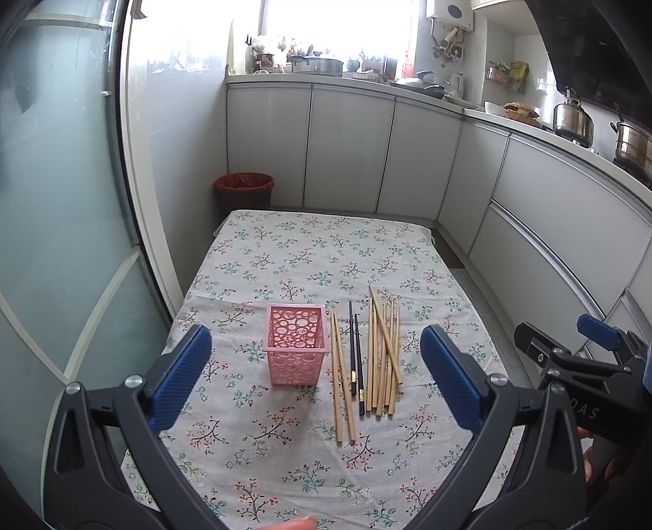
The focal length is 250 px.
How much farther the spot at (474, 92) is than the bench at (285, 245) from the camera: 21.2 inches.
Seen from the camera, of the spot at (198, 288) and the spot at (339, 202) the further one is the spot at (339, 202).
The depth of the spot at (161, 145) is 20.7 inches.
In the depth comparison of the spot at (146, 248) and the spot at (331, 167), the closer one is the spot at (146, 248).
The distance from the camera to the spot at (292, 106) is 39.3 inches.
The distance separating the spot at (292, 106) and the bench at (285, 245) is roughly 30.2 inches.
